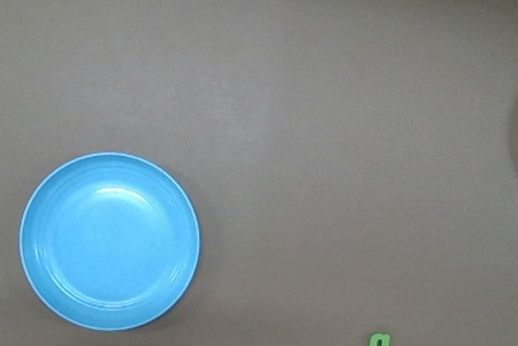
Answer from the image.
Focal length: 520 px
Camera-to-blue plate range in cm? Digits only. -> 59.6
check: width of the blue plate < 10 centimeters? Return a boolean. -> False
